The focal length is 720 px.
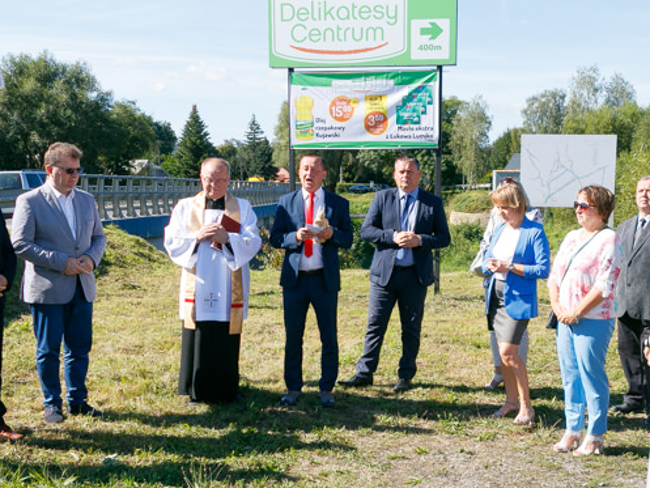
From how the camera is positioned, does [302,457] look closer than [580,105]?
Yes

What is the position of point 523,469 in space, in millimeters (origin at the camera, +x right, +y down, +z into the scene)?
(1420, 1609, 4934)

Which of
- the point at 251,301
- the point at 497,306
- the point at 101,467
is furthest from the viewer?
the point at 251,301

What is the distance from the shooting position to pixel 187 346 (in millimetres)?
6420

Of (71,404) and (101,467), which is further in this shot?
(71,404)

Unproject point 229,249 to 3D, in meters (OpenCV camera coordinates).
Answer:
(-0.82, 0.05, 6.34)

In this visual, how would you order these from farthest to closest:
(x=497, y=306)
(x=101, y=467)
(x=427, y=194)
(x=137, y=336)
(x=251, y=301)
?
(x=251, y=301)
(x=137, y=336)
(x=427, y=194)
(x=497, y=306)
(x=101, y=467)

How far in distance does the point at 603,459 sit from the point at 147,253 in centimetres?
1357

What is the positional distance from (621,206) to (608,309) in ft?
87.5

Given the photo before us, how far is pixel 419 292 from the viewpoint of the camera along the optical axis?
6.96m

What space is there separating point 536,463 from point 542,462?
5 centimetres

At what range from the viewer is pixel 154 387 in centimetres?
696

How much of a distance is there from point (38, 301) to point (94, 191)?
20189 mm

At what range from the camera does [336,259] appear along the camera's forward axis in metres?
6.61

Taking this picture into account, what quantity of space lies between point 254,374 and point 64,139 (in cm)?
6182

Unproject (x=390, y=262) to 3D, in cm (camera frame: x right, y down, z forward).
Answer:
(63, 18, 685)

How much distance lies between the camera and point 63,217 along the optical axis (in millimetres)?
6087

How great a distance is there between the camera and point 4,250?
5.73 m

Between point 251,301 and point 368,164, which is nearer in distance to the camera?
point 251,301

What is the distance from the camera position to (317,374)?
24.6 feet

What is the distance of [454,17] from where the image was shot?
11863 millimetres

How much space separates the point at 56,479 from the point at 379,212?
377 centimetres

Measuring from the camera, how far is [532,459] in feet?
16.7
